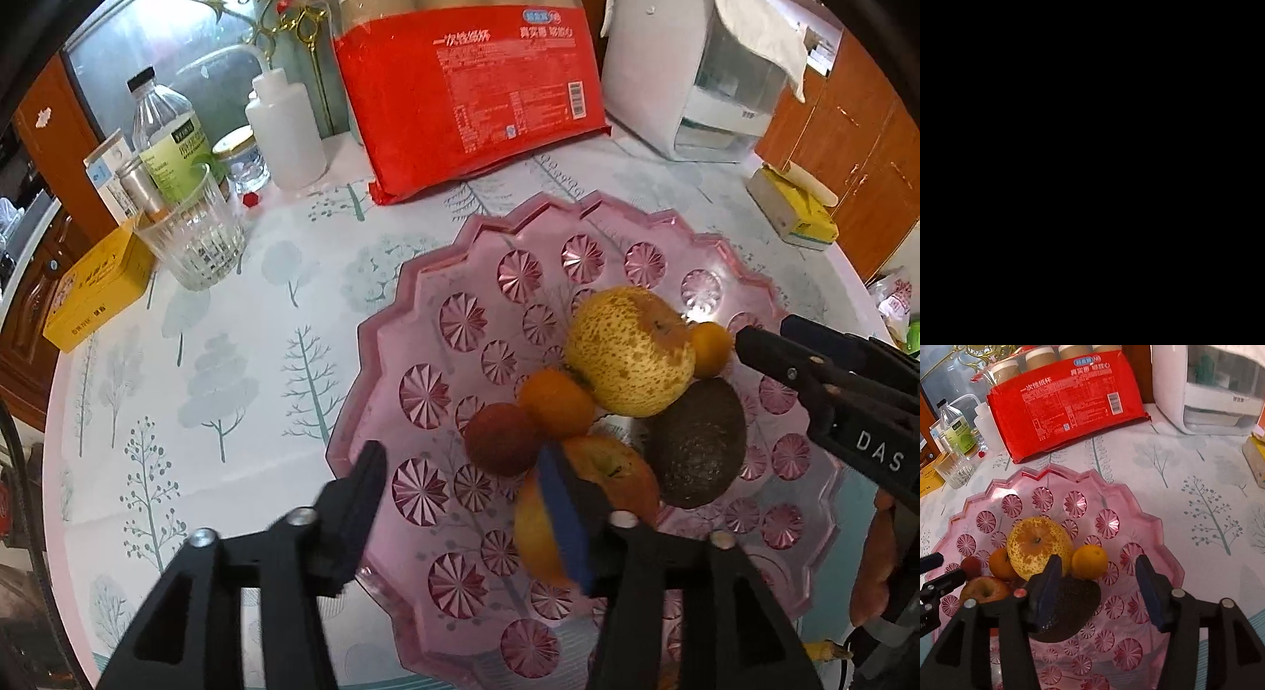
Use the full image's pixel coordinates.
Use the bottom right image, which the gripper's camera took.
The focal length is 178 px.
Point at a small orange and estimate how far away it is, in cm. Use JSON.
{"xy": [1090, 562], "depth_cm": 14.9}
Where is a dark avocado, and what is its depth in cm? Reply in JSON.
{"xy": [1074, 606], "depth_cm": 12.8}
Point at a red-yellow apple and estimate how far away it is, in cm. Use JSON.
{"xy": [984, 590], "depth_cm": 13.3}
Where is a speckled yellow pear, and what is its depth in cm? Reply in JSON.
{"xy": [1037, 544], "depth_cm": 14.8}
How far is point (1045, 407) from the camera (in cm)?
25.5
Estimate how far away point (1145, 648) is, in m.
0.099
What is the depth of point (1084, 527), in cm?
19.0
